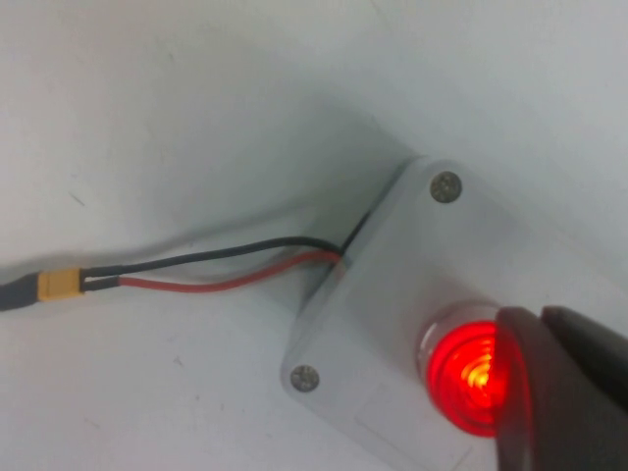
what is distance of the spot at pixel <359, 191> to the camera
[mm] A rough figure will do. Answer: 207
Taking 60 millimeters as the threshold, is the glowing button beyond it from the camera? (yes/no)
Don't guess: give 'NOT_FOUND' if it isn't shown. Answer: yes
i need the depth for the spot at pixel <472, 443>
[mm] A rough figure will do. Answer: 147
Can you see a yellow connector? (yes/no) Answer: yes
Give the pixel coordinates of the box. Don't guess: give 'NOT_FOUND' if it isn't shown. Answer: <388, 285>
